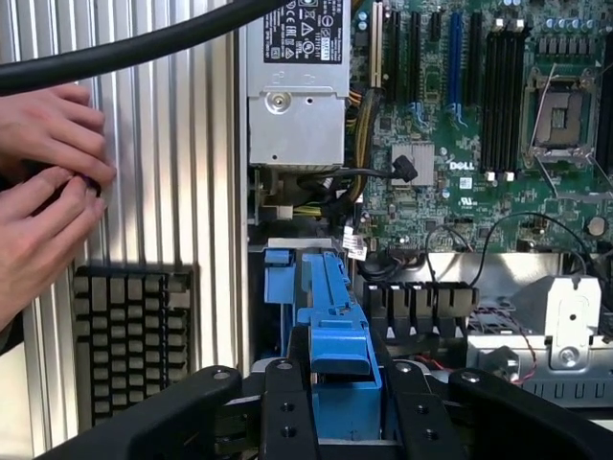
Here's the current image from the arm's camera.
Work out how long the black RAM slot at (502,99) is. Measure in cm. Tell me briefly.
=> 14.2 centimetres or so.
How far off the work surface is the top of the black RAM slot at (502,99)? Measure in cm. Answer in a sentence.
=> Its top is 2.1 centimetres up.
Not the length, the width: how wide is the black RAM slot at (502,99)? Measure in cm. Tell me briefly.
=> Probably around 3.9 centimetres.
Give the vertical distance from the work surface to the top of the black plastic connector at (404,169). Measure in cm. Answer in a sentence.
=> It reaches 8.6 centimetres.
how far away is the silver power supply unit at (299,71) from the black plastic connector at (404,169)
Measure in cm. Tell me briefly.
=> Approximately 14.2 centimetres.
